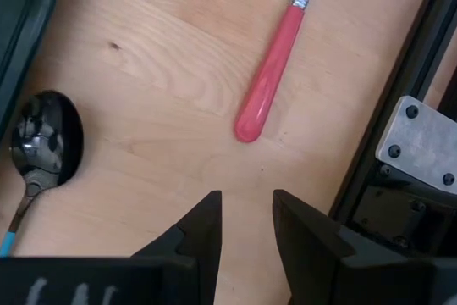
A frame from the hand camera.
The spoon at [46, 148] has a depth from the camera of 15.4 cm.
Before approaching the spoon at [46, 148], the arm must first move 10.9 cm to the left and 0.4 cm up.
